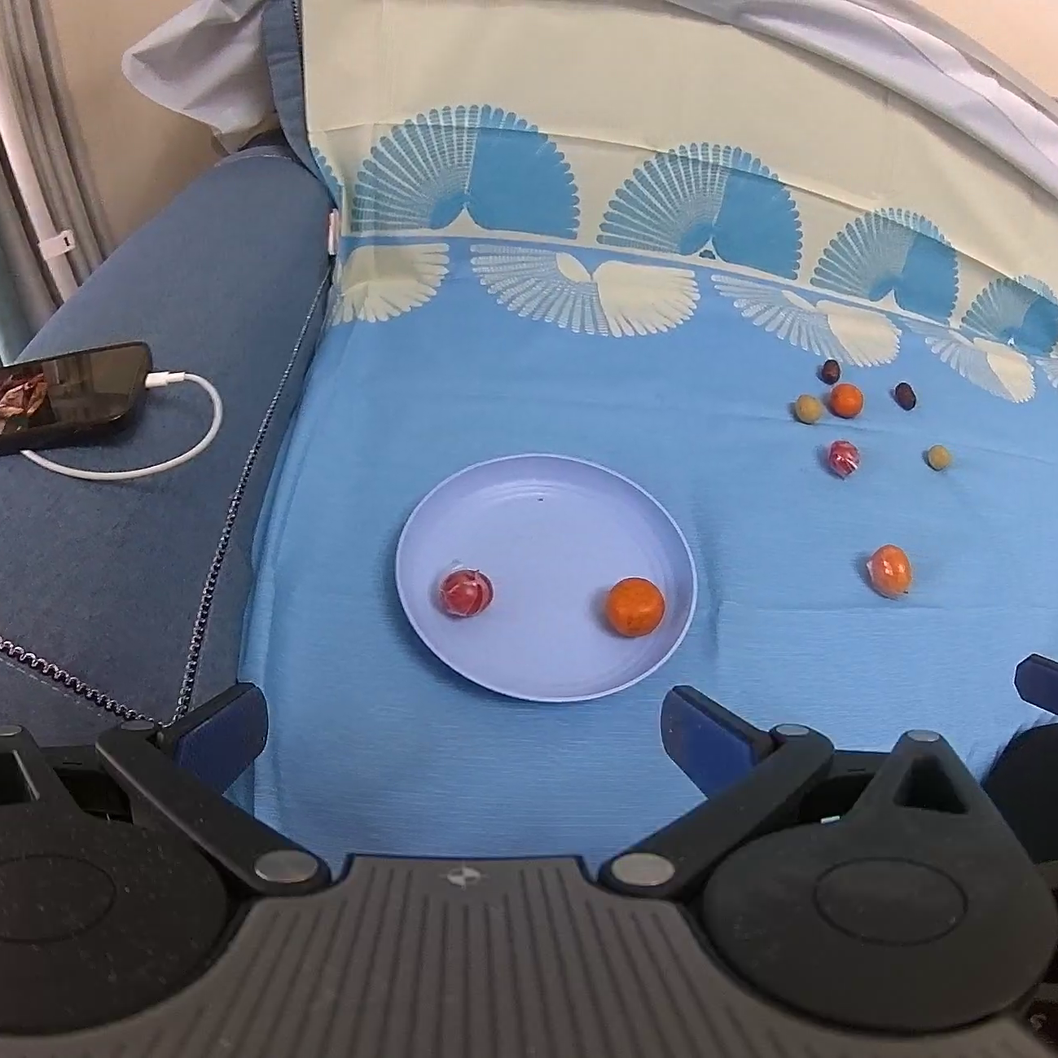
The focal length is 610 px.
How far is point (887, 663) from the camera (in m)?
0.356
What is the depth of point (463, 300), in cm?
62.5
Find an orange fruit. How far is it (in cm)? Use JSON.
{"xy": [633, 608], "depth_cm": 36.2}
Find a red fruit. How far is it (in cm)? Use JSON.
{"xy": [466, 592], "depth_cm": 37.2}
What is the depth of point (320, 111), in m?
0.545
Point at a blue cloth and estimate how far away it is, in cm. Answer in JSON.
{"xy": [388, 754], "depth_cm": 33.0}
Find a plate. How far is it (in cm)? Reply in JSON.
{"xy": [556, 530], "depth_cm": 42.7}
